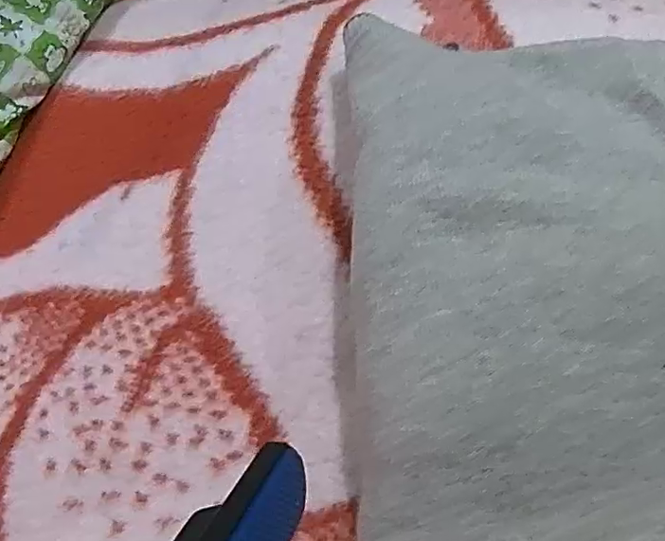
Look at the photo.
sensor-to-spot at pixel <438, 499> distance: 158 millimetres
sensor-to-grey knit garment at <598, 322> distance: 176 millimetres
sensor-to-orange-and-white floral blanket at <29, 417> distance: 268 millimetres
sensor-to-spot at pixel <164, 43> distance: 427 millimetres
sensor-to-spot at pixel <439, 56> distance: 270 millimetres
